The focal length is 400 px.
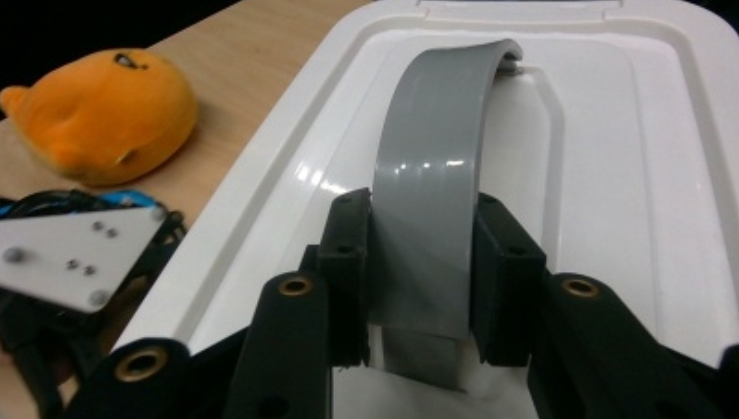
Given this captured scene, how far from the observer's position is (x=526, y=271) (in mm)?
73

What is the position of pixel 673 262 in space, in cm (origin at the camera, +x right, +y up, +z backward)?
(8.5, -1.5, -11.1)

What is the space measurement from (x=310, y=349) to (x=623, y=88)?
7.61 inches

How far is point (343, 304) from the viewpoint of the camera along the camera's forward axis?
0.075 m

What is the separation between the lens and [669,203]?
0.433ft

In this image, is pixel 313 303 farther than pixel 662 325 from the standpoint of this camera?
No

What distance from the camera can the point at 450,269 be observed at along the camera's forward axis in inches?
3.52

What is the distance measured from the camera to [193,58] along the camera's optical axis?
533 mm

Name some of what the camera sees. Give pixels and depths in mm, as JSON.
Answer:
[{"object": "white lid", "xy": [632, 169], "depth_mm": 151}]

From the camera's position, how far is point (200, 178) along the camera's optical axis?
1.272 ft

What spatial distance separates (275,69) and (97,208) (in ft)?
1.114

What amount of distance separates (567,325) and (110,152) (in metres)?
0.396

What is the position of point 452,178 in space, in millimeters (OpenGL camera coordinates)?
(19, 7, -91)

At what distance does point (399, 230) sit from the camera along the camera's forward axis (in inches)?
3.66

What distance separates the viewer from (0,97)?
0.339m

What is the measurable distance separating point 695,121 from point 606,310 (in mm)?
148

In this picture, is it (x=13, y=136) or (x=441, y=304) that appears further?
(x=13, y=136)
